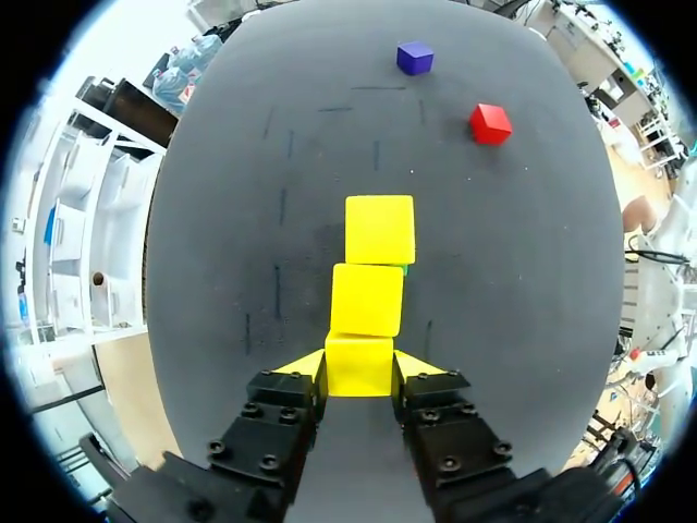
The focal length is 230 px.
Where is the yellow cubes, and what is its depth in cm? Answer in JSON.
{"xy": [379, 229], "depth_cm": 9.8}
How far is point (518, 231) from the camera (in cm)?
17.6
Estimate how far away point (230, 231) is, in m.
0.20
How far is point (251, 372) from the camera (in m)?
0.19
